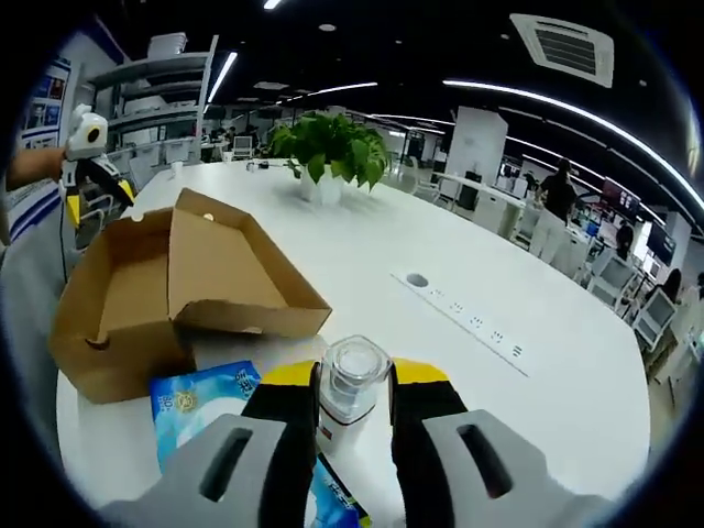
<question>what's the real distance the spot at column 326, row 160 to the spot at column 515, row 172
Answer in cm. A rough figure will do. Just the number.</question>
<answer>615</answer>
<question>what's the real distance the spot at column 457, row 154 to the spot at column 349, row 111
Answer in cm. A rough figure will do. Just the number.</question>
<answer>308</answer>
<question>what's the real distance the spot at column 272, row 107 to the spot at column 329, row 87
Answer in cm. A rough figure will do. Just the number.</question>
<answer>170</answer>
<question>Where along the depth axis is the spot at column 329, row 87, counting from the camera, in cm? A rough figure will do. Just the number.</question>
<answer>472</answer>
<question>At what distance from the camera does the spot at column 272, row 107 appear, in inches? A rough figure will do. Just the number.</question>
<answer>202</answer>
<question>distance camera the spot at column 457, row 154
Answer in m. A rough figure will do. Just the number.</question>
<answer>4.66</answer>
